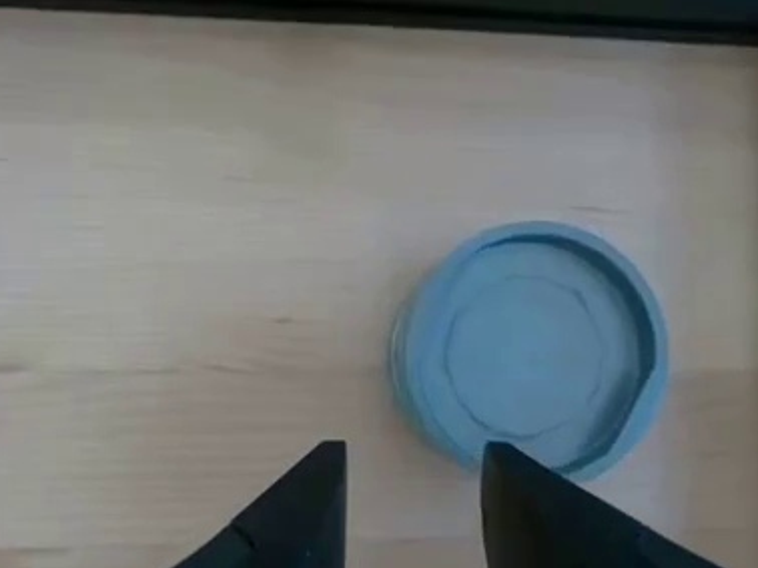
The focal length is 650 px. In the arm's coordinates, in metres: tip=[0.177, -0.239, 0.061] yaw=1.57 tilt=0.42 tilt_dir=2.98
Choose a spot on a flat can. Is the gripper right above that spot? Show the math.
Flat can: pixel (532, 372)
Spot straight below the gripper: (376, 432)
Offset right in the picture ~ 0.037 m
Offset up in the picture ~ 0.017 m
Picture right, in the arm's axes = (cos(yaw), sin(yaw)) = (cos(1.57), sin(1.57)) = (0.001, 1.000)
Picture up, in the arm's axes = (-sin(yaw), cos(yaw)) = (-1.000, 0.001)
Move = offset right * picture right + offset up * picture up = 0.037 * (0.001, 1.000) + 0.017 * (-1.000, 0.001) = (-0.017, 0.037) m
Goal = tip + move = (0.177, -0.239) + (-0.017, 0.037) = (0.160, -0.202) m
Length of the move = sqrt((-0.017)**2 + 0.037**2) = 0.041 m
Lined up (within 0.02 m)? 0.041 >= 0.02, so no
